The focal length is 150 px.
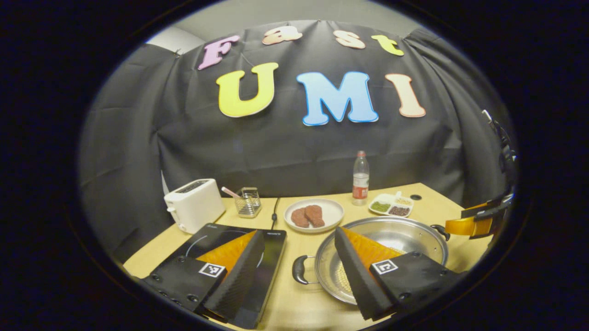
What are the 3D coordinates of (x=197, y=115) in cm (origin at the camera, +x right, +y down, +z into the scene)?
(-54.9, -34.0, 65.0)

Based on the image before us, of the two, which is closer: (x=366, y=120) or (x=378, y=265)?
(x=378, y=265)

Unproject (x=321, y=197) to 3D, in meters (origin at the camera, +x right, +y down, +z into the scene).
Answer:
(0.128, 0.163, 0.687)

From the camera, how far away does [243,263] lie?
7.9 cm

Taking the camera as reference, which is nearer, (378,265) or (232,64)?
(378,265)

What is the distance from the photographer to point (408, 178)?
0.607 m

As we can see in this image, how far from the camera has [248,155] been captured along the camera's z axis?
0.698m

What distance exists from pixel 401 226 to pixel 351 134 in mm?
500

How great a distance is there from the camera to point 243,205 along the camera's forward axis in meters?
0.559

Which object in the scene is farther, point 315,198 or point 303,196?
point 303,196

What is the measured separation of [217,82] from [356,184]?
919 mm

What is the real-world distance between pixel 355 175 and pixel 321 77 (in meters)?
0.550

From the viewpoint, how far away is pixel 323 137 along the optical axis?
0.654 metres

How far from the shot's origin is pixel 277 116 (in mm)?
645

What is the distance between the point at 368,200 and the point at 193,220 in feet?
2.286

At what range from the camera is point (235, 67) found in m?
0.605

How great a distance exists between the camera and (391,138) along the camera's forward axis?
0.595m

